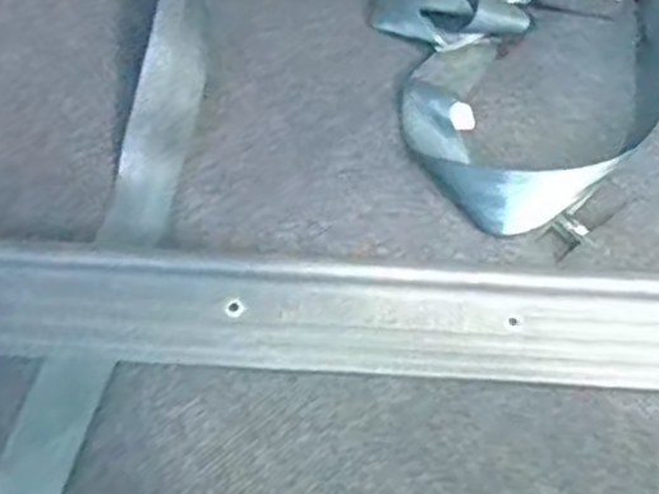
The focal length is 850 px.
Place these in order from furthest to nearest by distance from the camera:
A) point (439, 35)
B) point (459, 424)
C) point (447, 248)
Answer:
point (439, 35), point (447, 248), point (459, 424)

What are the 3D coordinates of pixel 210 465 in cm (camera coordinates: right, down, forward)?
(-7.2, 13.3, 54.1)

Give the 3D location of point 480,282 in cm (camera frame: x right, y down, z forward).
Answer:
(10.3, 2.4, 57.5)

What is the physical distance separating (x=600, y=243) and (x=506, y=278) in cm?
8.0

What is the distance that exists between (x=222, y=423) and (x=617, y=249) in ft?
0.965

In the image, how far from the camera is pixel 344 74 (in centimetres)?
67.1

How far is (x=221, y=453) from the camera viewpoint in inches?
21.44

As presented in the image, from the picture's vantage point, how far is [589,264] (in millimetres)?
586

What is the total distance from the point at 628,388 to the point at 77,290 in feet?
1.217

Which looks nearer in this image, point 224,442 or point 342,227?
point 224,442

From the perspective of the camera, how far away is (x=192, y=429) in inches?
21.70

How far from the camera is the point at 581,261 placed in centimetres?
58.8

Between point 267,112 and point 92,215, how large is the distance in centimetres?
15.1

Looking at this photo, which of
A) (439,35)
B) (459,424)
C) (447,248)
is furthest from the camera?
(439,35)

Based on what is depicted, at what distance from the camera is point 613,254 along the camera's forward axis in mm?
591

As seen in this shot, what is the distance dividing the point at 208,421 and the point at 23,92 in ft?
0.996

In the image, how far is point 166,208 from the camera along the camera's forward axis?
2.010 feet

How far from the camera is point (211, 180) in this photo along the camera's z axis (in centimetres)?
62.6

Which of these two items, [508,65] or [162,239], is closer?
[162,239]

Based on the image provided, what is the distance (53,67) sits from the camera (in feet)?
2.239

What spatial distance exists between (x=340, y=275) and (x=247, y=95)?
175 millimetres

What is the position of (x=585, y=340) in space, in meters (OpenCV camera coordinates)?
(0.169, 0.061, 0.559)

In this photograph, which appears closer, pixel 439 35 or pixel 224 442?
pixel 224 442
